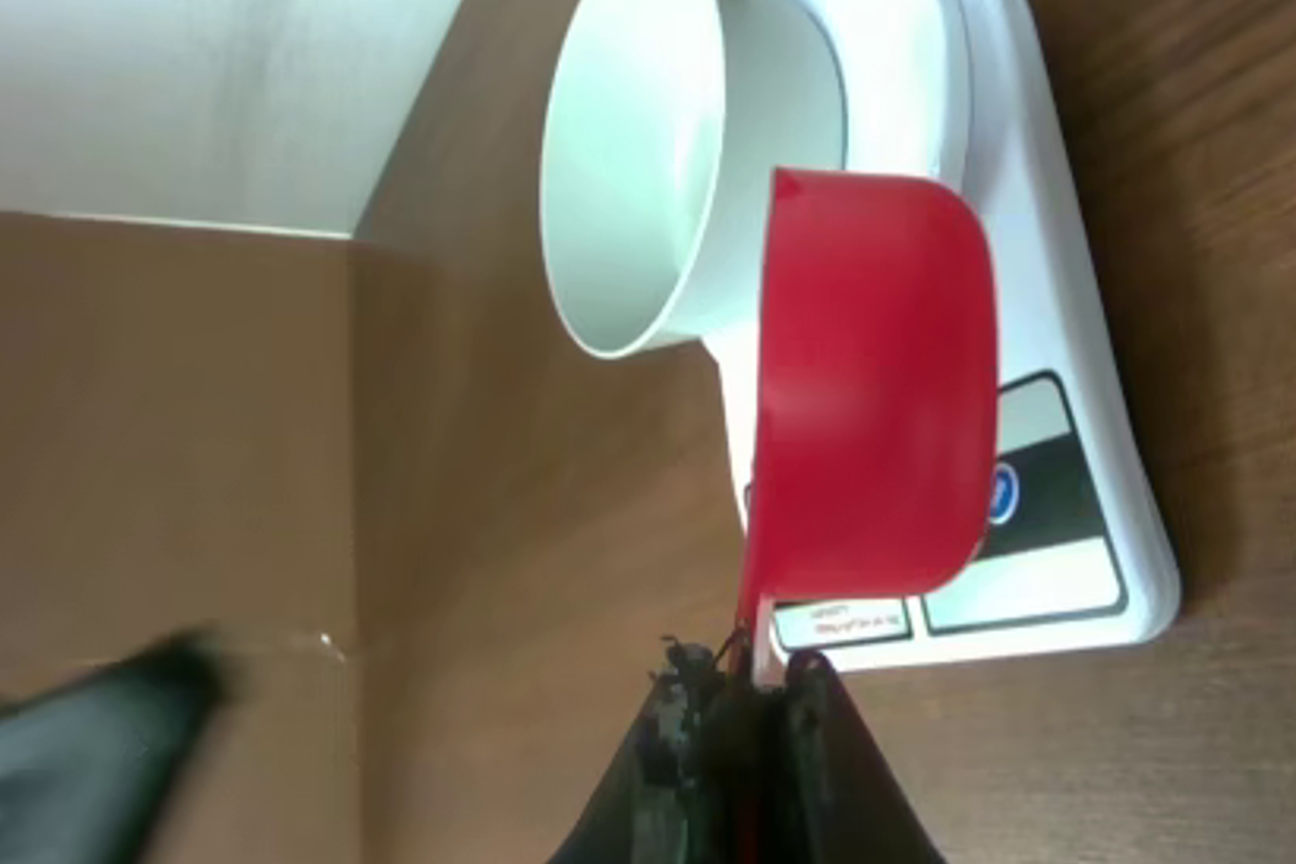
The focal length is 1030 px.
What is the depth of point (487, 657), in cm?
62.7
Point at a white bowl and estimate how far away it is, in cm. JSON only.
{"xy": [654, 111], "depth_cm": 34.2}
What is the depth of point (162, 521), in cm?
89.5
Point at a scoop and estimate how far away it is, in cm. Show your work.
Position in the image: (878, 376)
Edges: (862, 598), (892, 177)
Apparent size = √((892 − 862)² + (598 − 177)²) = 422 px
Real size ≈ 4.9 cm
Distance from the camera = focal length × real size ÷ apparent size = 1030 × 4.9 ÷ 422 = 12.0 cm
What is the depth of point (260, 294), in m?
1.002
